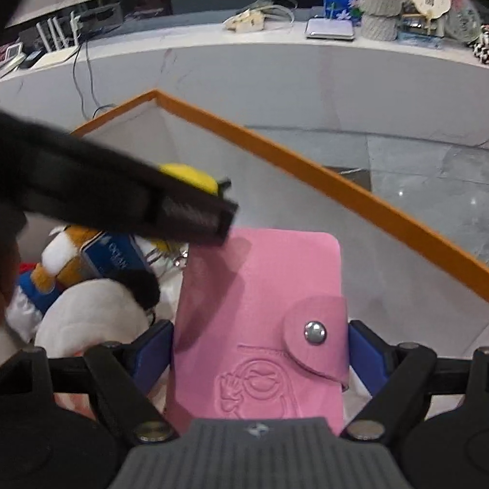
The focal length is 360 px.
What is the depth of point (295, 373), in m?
0.118
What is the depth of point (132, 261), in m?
0.250
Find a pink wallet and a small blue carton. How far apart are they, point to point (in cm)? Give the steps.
Pink wallet: pixel (262, 317), depth ≈ 12.9 cm
Small blue carton: pixel (112, 254), depth ≈ 24.0 cm
Gap in the image plane ≈ 10.6 cm
Depth gap = 24.0 - 12.9 = 11.1 cm
Straight-line distance = √(gap in the image plane² + depth gap²) = √(10.6² + 11.1²) = 15.3 cm
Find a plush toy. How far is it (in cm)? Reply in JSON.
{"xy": [83, 307], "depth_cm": 19.0}
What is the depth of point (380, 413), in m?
0.063
